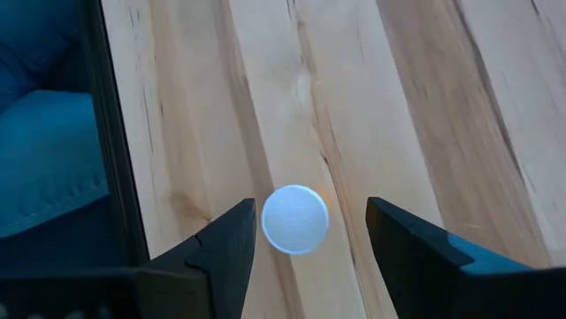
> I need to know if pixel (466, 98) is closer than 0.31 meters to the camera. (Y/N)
Y
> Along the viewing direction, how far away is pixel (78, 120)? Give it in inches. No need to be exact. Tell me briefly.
Along the camera's viewing axis, pixel (78, 120) is 18 inches out.
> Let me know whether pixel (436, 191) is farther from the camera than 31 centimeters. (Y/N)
N
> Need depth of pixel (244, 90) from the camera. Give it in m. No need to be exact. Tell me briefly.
From where the picture was taken, pixel (244, 90) is about 0.18 meters away.
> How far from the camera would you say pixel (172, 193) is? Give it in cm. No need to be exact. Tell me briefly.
Pixel (172, 193) appears at a camera distance of 19 centimeters.
